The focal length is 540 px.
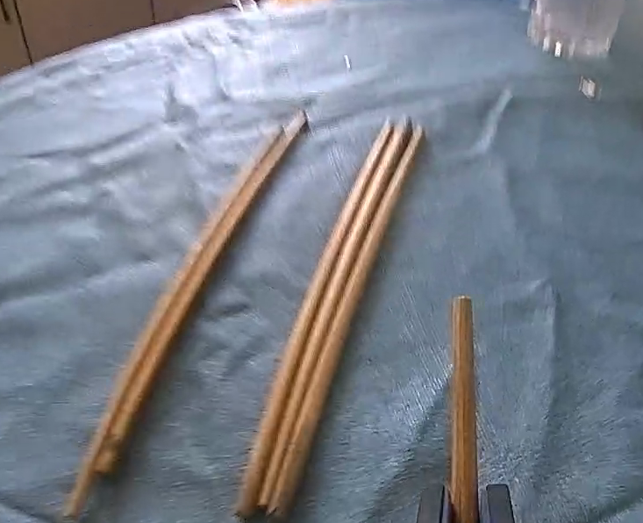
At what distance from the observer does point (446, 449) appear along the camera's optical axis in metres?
0.19

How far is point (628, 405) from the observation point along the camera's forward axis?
19.0cm

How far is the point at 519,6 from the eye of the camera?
0.49 meters

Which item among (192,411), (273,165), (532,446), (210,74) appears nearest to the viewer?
(532,446)

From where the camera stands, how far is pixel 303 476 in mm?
184

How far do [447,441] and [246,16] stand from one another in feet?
1.40

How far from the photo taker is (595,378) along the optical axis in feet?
0.66

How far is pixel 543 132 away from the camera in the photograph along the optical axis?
0.32 m

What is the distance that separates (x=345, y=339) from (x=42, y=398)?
140 millimetres

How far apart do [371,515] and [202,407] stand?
0.08m

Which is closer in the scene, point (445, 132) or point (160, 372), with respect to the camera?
point (160, 372)

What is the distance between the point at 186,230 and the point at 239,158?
0.202 ft

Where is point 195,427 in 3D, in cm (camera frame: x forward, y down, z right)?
(20.0, 6.2, -5.1)

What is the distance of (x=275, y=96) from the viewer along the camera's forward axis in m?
0.36

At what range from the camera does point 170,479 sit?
18.7 cm

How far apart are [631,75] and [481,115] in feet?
0.58

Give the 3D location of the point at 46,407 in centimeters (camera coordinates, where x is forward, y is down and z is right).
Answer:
(21.1, 5.6, -12.5)

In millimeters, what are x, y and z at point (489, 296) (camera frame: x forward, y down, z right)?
(234, 15, 75)

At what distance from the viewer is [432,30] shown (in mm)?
433

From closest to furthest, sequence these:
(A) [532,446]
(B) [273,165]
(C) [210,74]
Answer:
(A) [532,446] < (B) [273,165] < (C) [210,74]

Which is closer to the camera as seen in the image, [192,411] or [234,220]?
[192,411]

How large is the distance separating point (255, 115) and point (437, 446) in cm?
24.4
